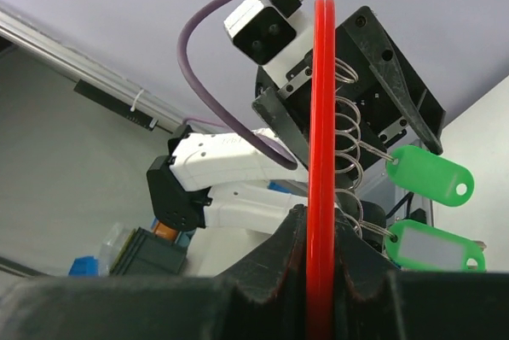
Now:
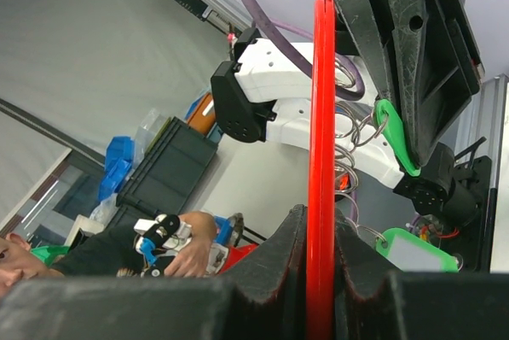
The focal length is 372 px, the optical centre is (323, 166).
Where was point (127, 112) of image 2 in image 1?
[89, 231]
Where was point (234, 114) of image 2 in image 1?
[172, 205]
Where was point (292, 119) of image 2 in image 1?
[227, 201]
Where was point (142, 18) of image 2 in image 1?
[101, 137]
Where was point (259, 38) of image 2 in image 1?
[191, 132]
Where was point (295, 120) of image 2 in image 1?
[230, 202]
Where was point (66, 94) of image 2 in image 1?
[23, 223]
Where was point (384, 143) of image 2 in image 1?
hidden
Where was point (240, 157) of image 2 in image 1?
[211, 258]
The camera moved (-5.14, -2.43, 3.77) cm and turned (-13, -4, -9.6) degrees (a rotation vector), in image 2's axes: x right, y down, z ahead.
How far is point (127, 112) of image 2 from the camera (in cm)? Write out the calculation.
Same point in image 1: (89, 231)
Lens distortion: small
Corrected for the turn = (89, 231) rotated by (13, 4, 9.6) degrees = (124, 109)
Parallax in x = 124 - 127 = -3 px, too small to triangulate
Depth ≈ 256.5 cm
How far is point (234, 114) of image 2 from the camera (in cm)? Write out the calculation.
Same point in image 1: (172, 205)
Lens distortion: small
Corrected for the turn = (172, 205) rotated by (13, 4, 9.6) degrees = (203, 97)
Parallax in x = 203 - 234 = -31 px
Pixels from centre = 203 - 323 = -120 px
Depth = (focal length * move right - pixels from centre * move ahead) / parallax = (372 * (-5.14) - (-120) * 3.77) / (-31) = (-1912.08 - (-452.4)) / (-31) = -1459.68 / (-31) = 47.1 cm
